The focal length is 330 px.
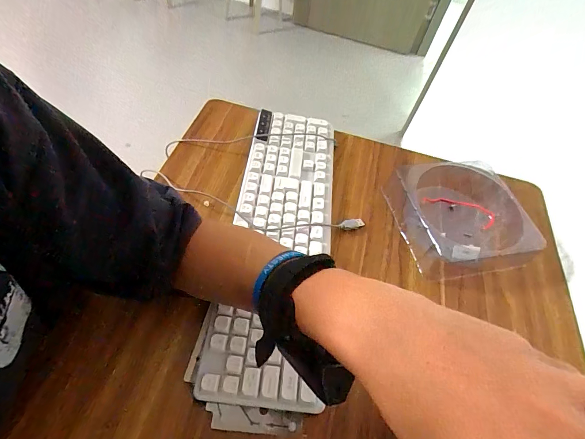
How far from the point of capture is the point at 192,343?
332 millimetres

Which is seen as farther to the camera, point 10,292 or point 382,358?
point 10,292

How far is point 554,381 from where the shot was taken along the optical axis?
16.4 cm

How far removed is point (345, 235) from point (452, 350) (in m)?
0.297

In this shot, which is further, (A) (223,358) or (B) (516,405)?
(A) (223,358)

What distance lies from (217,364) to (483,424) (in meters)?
0.242

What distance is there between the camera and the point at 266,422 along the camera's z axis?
0.312m

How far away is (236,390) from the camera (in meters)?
0.313

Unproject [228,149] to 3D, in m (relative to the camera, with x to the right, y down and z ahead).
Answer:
(-0.101, -0.111, 0.520)

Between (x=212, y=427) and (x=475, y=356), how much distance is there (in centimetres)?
24.9

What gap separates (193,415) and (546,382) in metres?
0.286

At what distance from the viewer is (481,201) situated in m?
0.511

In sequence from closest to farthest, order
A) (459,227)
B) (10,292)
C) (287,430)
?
(10,292) → (287,430) → (459,227)

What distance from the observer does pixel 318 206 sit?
44.8cm

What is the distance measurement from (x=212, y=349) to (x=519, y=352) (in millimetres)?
262

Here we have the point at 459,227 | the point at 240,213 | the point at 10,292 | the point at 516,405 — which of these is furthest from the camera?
the point at 459,227

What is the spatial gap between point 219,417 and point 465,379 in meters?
0.237

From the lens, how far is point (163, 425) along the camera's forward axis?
12.11 inches

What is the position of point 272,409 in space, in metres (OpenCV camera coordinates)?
(-0.020, 0.184, 0.317)

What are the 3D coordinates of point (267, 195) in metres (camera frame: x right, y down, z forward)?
(-0.034, -0.033, 0.449)

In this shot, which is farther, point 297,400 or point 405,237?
point 405,237

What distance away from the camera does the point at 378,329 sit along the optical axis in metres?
0.176

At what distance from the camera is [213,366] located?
32.1 centimetres
